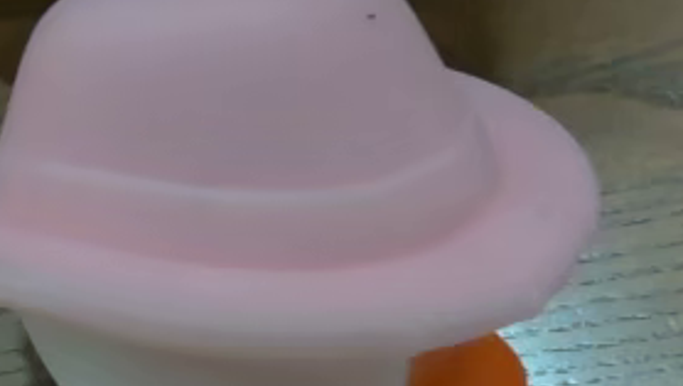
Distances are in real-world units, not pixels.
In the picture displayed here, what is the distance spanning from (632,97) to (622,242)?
2.2 centimetres

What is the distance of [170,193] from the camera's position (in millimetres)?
65

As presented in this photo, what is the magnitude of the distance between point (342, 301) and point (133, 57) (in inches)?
1.09

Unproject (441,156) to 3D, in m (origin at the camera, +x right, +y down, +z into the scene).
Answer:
(0.008, -0.003, 0.069)

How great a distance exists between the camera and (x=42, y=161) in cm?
6.7

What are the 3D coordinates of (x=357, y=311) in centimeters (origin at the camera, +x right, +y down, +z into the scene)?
(0.1, 0.9, 6.3)

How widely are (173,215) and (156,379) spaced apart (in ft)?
0.046

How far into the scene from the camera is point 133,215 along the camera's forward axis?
0.065m

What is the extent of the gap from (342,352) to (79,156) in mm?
28

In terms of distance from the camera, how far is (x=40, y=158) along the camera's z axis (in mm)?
68

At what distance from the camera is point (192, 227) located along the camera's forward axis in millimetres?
65

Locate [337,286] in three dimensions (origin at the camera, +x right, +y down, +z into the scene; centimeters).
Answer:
(-0.1, 0.7, 6.3)

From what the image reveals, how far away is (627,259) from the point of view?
0.419 feet

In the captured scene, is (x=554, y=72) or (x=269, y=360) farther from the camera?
(x=554, y=72)

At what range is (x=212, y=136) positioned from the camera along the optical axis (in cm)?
6.6

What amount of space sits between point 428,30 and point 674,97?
0.036 metres

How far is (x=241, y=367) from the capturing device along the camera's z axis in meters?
0.064

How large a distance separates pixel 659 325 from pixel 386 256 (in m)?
0.083

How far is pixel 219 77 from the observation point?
0.067 meters
